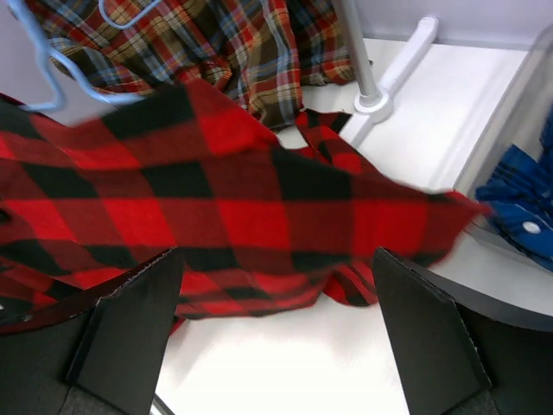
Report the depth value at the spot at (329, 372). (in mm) That's 409 mm.
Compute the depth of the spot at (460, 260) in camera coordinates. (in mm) Roughly 407 mm from the viewpoint.
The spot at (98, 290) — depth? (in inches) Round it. It's roughly 4 in from the lens.
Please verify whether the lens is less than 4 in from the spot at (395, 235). Nope
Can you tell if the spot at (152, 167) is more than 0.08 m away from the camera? Yep
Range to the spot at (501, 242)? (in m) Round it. About 0.32 m from the camera.
